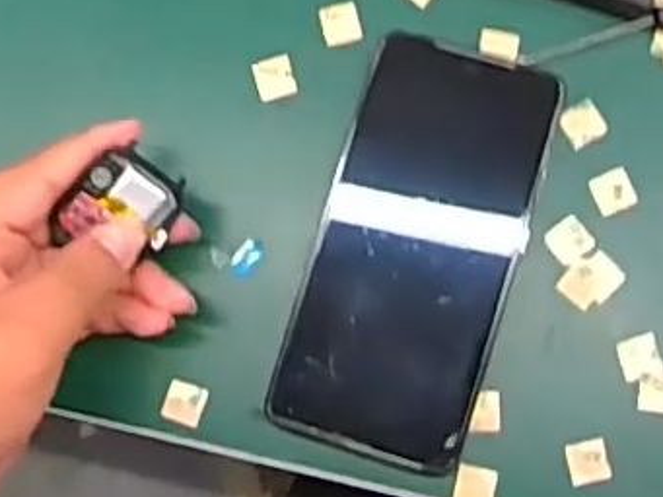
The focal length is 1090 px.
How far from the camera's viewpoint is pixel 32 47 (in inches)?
18.59

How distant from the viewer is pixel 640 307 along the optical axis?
424mm

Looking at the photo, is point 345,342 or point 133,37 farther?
point 133,37

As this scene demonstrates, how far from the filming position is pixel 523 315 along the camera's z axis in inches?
16.66

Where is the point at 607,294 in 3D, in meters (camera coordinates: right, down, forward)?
(0.109, 0.018, 0.422)

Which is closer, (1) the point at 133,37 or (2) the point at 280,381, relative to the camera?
(2) the point at 280,381

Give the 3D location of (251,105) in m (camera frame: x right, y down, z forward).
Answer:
(-0.033, -0.059, 0.455)

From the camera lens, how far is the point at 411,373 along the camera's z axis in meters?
0.42

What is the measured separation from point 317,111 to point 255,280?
73 millimetres

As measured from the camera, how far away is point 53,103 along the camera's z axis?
470 mm

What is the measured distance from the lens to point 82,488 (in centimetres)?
118.1

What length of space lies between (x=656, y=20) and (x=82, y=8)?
24.0cm

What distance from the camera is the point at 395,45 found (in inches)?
17.04

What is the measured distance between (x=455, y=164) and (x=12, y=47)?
0.642 ft

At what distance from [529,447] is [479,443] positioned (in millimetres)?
20

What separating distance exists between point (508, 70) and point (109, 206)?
6.38 inches

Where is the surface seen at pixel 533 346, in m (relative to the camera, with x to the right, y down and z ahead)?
(0.080, 0.039, 0.423)

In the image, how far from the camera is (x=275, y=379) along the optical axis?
42.7 cm

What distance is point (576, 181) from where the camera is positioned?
42.9 cm

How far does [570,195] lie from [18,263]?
0.21 meters
